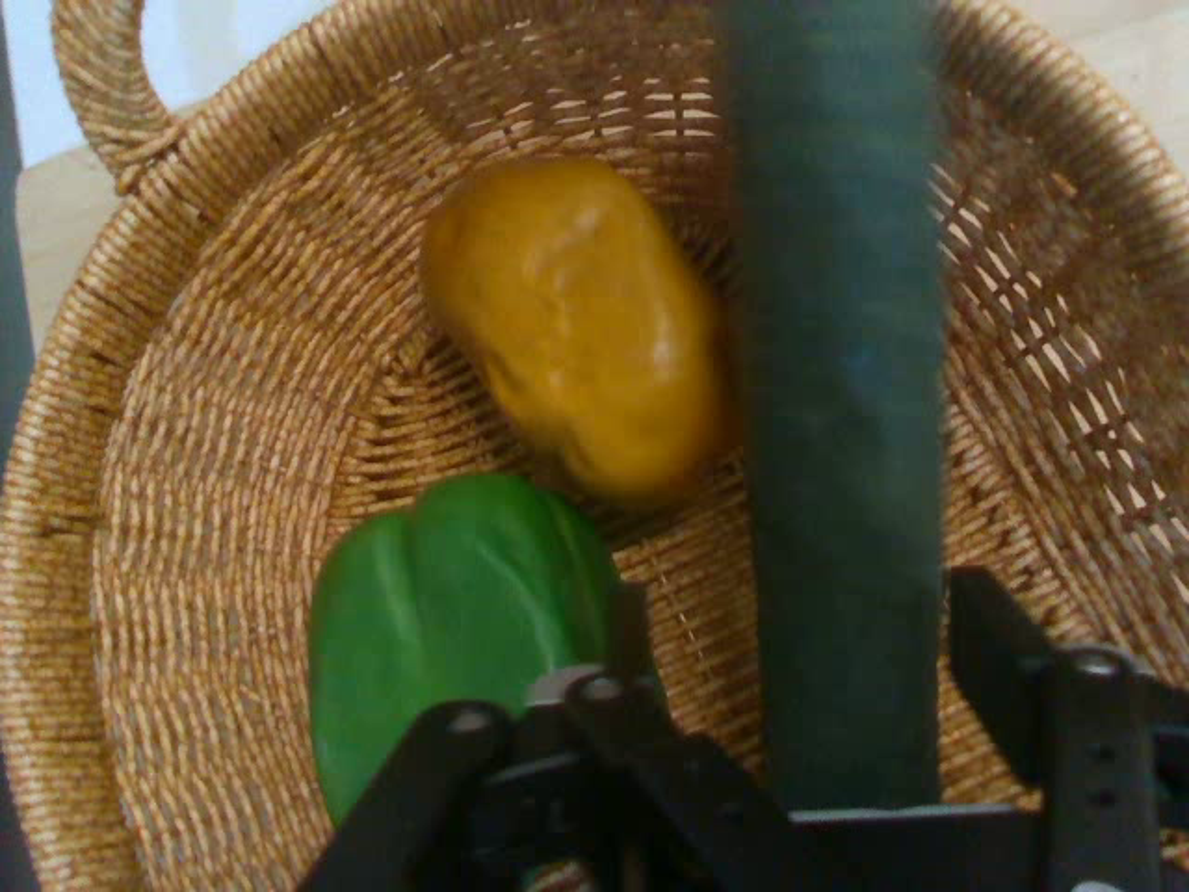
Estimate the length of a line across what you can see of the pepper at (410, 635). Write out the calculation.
Real size: about 6.9 cm
Opposite edges: (310, 696), (592, 526)
Size in pixels = sqrt((592 - 310)^2 + (696 - 526)^2) = 329 px
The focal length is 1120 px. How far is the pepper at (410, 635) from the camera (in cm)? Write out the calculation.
Depth = focal length * real size / size in pixels = 1120 * 6.9 / 329 = 23.5 cm
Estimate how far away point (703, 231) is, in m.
0.28
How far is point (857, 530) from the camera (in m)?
0.18
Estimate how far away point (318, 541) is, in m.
0.29
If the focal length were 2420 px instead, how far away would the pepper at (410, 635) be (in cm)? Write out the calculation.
Depth = focal length * real size / size in pixels = 2420 * 6.9 / 329 = 50.8 cm
